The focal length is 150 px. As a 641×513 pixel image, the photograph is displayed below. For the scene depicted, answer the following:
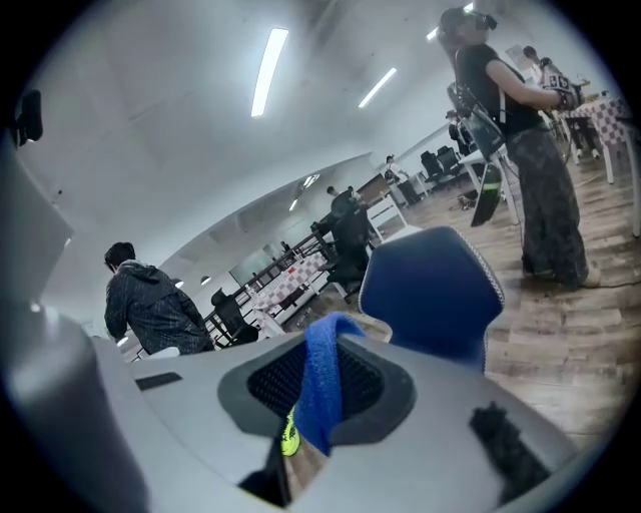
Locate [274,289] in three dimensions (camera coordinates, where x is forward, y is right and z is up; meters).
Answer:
(1.567, -0.527, -0.343)

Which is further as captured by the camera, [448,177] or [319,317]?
[448,177]

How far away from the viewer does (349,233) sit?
4.255 ft

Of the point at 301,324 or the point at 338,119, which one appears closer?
the point at 301,324

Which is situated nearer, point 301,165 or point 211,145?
point 211,145

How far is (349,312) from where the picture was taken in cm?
173.8

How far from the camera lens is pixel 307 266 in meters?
1.774

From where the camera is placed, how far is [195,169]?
6.592 ft

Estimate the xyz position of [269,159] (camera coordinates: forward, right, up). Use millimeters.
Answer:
(2811, -1157, 2102)

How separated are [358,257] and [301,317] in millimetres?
1509

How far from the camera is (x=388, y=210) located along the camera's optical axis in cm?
165.8

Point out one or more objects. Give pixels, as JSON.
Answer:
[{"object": "small blue fabric cloth", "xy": [322, 386]}]

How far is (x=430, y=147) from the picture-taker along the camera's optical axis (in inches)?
124.38

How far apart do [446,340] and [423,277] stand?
24.5 cm

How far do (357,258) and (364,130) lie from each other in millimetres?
5019

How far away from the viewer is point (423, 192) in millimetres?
3964

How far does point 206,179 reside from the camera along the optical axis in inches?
84.93

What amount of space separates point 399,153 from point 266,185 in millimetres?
4084
